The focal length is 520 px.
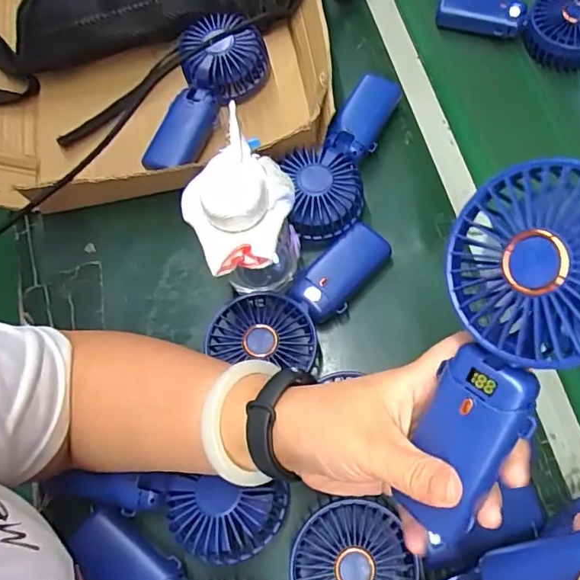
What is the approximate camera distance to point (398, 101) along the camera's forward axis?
1.675 feet

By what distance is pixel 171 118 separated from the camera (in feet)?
1.677

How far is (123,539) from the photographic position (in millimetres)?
394

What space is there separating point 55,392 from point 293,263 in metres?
0.202

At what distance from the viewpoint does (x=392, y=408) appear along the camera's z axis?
0.877 ft

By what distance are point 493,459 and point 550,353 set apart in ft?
0.201

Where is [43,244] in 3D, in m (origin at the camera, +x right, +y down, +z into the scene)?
(-0.227, -0.043, 0.506)

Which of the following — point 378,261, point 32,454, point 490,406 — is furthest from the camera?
point 378,261

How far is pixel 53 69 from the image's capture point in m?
0.554

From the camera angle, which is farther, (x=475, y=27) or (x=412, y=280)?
(x=475, y=27)

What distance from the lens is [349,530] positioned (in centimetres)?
39.4

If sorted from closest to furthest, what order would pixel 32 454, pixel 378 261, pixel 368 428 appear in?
pixel 368 428 → pixel 32 454 → pixel 378 261

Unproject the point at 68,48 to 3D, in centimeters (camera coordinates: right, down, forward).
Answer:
(-21.9, -24.2, 53.9)

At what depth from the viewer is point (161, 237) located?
0.504 meters

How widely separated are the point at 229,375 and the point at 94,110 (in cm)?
35.5

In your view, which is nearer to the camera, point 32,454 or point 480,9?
point 32,454

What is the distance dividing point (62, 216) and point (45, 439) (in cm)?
24.8

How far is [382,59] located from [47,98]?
13.74 inches

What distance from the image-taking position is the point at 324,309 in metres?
0.439

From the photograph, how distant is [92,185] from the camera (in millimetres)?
473

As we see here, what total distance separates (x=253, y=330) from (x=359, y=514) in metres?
0.160

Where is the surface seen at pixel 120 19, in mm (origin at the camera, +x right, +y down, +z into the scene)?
(-163, -265, 523)

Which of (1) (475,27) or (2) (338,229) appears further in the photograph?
(1) (475,27)
